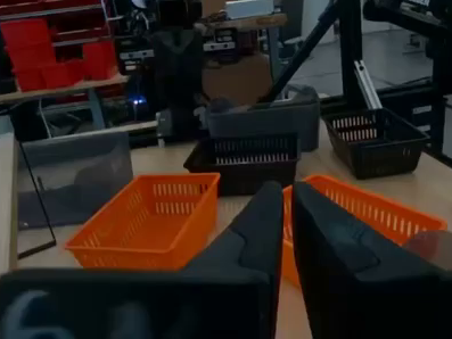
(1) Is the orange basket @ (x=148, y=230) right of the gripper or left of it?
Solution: Going by the photo, left.
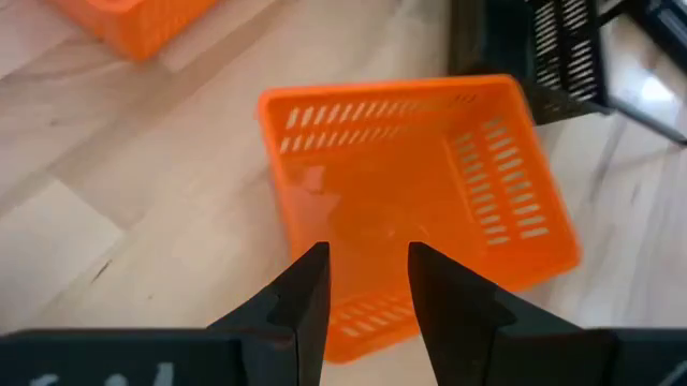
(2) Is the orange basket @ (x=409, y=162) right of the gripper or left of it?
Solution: Going by the photo, right.
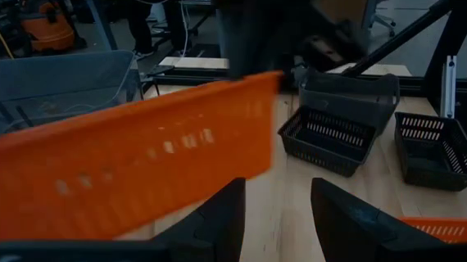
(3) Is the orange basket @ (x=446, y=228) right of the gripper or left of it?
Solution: Going by the photo, right.
